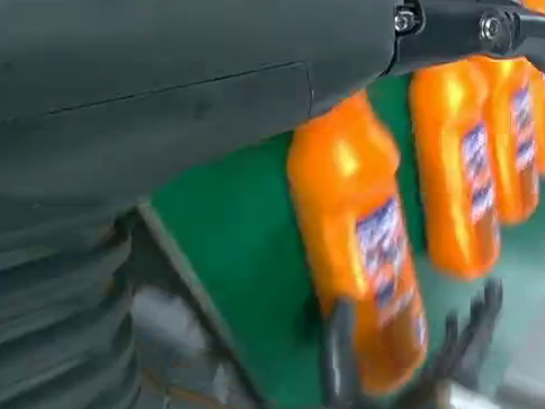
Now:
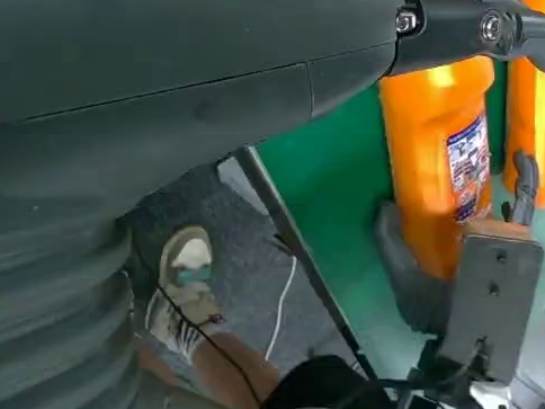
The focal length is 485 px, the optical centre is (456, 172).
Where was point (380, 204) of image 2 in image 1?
[308, 297]
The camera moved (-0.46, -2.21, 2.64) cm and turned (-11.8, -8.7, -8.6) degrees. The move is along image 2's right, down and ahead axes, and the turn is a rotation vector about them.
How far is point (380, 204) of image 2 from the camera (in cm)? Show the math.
Same point in image 1: (308, 297)
Lens distortion: small
Corrected for the turn = (308, 297) rotated by (11.8, 8.7, 8.6) degrees = (380, 176)
Parallax in y = 176 - 204 = -28 px
Pixels from centre = 176 - 172 = 4 px
Depth = (focal length · move down - pixels from centre · move ahead) / parallax = (485 · (-2.21) - 4 · 2.64) / (-28) = (-1071.85 - 10.56) / (-28) = -1082.41 / (-28) = 38.7 cm
